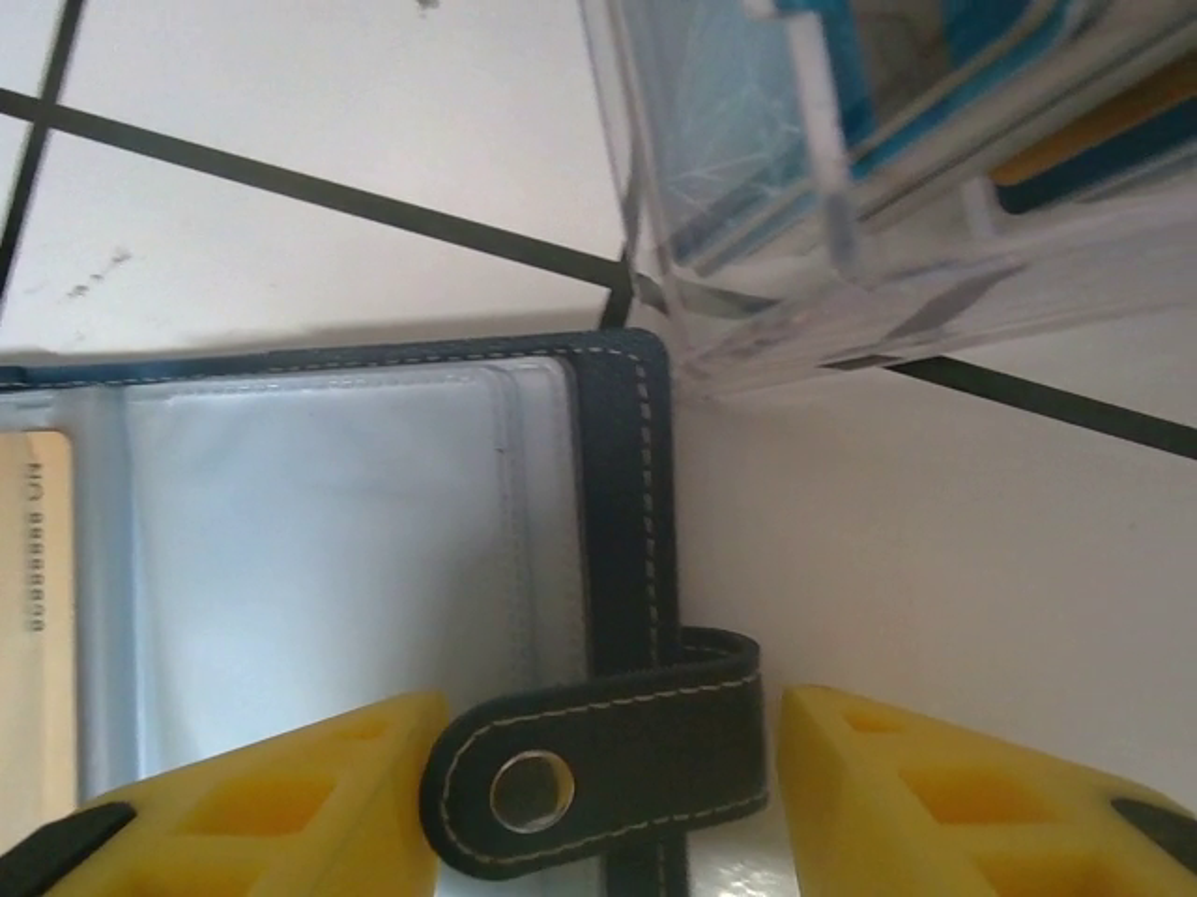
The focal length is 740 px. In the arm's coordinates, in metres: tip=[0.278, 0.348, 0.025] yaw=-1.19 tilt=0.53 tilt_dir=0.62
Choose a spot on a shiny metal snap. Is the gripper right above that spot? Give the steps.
Shiny metal snap: pixel (533, 783)
Spot straight below the gripper: (614, 728)
Gap right in the picture ≈ -0.008 m
Gap up in the picture ≈ -0.003 m
Picture right, in the arm's axes = (cos(yaw), sin(yaw)) = (cos(-1.19), sin(-1.19)) = (0.372, -0.928)
Picture up, in the arm's axes = (-sin(yaw), cos(yaw)) = (0.928, 0.372)
Move = gap right × picture right + gap up × picture up = -0.008 × (0.372, -0.928) + (-0.003) × (0.928, 0.372) = (-0.006, 0.006) m
Target = tip + move = (0.278, 0.348) + (-0.006, 0.006) = (0.272, 0.354) m
Distance to move = √((-0.006)² + 0.006²) = 0.008 m
Lined up (within 0.02 m)? 0.008 < 0.02, so yes
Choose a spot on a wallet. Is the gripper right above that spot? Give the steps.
Wallet: pixel (322, 531)
Spot straight below the gripper: (614, 728)
Gap right in the picture ≈ -0.039 m
Gap up in the picture ≈ 0.025 m
Picture right, in the arm's axes = (cos(yaw), sin(yaw)) = (cos(-1.19), sin(-1.19)) = (0.372, -0.928)
Picture up, in the arm's axes = (-sin(yaw), cos(yaw)) = (0.928, 0.372)
Move = gap right × picture right + gap up × picture up = -0.039 × (0.372, -0.928) + 0.025 × (0.928, 0.372) = (0.009, 0.045) m
Target = tip + move = (0.278, 0.348) + (0.009, 0.045) = (0.287, 0.393) m
Distance to move = √(0.009² + 0.045²) = 0.046 m
Lined up (within 0.02 m)? 0.046 ≥ 0.02, so no
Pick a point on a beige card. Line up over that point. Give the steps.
Beige card: pixel (40, 776)
Spot straight below the gripper: (614, 728)
Gap right in the picture ≈ -0.086 m
Gap up in the picture ≈ -0.010 m
Picture right, in the arm's axes = (cos(yaw), sin(yaw)) = (cos(-1.19), sin(-1.19)) = (0.372, -0.928)
Picture up, in the arm's axes = (-sin(yaw), cos(yaw)) = (0.928, 0.372)
Move = gap right × picture right + gap up × picture up = -0.086 × (0.372, -0.928) + (-0.010) × (0.928, 0.372) = (-0.041, 0.076) m
Target = tip + move = (0.278, 0.348) + (-0.041, 0.076) = (0.237, 0.424) m
Distance to move = √((-0.041)² + 0.076²) = 0.086 m
Already lined up (within 0.02 m)? 0.086 ≥ 0.02, so no
